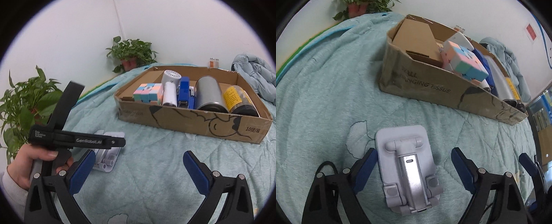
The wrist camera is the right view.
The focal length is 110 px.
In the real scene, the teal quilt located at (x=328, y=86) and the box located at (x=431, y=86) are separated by 17.7 centimeters, point to point.
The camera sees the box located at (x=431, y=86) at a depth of 14.4 centimeters.
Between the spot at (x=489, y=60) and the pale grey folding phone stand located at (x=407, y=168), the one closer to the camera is the pale grey folding phone stand located at (x=407, y=168).
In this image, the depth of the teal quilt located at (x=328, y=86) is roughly 13.7 centimeters.
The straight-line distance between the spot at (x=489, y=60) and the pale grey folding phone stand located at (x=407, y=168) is 35.0 centimeters.
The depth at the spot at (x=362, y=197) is 9.6 centimeters.
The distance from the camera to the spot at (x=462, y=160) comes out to 9.1 centimeters.
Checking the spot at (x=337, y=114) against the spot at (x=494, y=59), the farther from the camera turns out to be the spot at (x=494, y=59).
